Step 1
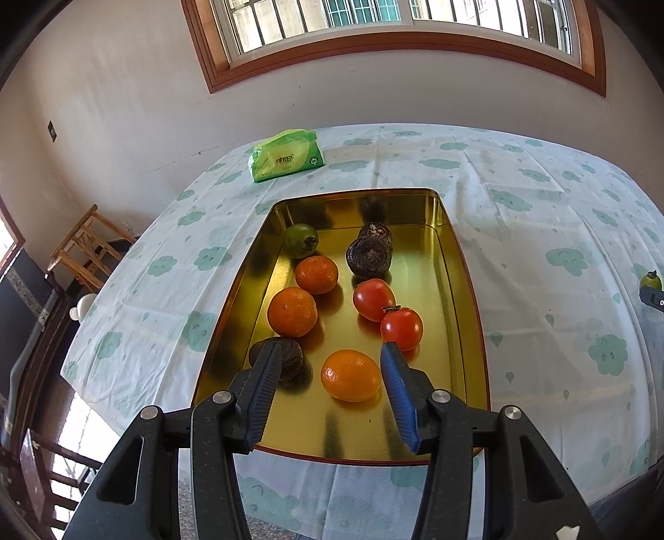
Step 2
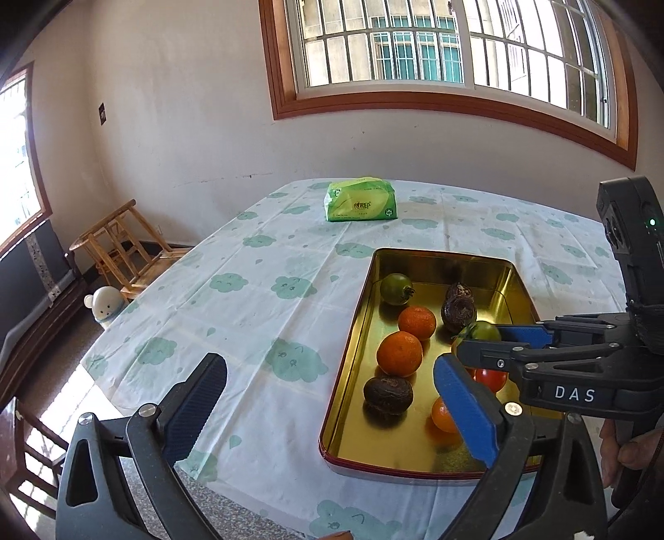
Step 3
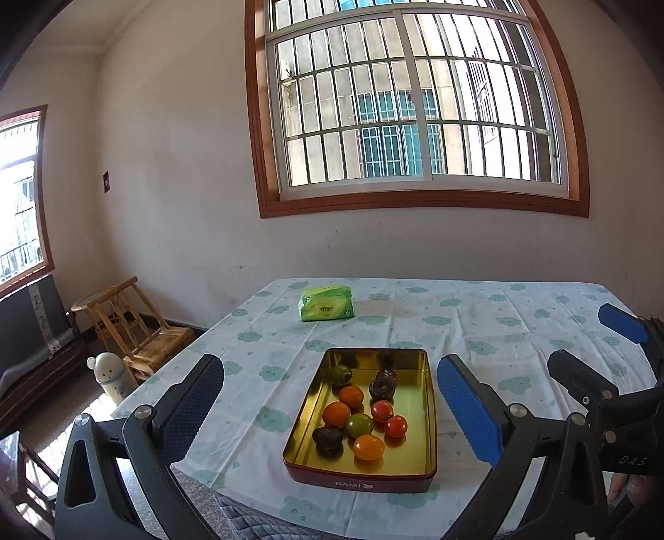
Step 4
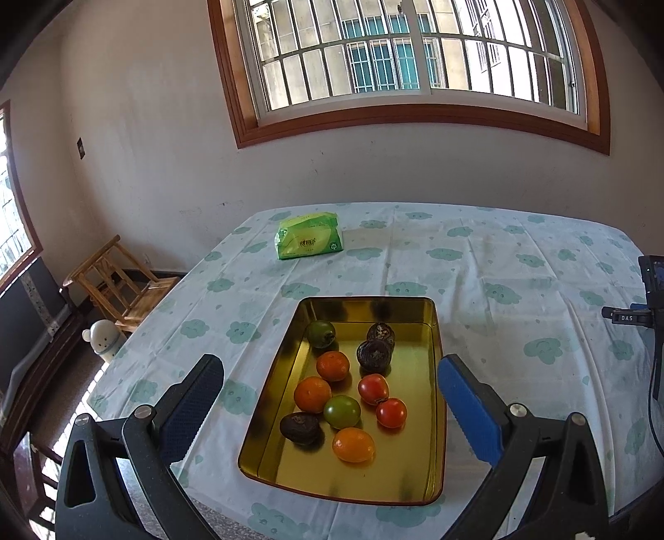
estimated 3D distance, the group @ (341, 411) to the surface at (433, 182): 82.1 cm
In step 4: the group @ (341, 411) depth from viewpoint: 22.2 cm
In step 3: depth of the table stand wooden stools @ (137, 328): 116.0 cm
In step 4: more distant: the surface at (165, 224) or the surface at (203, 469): The surface at (165, 224)
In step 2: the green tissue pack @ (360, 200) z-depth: 45.4 cm
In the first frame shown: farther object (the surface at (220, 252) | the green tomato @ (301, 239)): The surface at (220, 252)
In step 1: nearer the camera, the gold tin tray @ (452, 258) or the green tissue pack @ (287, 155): The gold tin tray
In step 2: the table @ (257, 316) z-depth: 29.5 cm
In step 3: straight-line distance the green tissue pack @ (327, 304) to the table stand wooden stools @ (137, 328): 125.6 cm
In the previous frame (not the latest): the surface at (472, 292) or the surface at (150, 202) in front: The surface at (472, 292)
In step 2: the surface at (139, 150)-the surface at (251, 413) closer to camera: The surface at (251, 413)
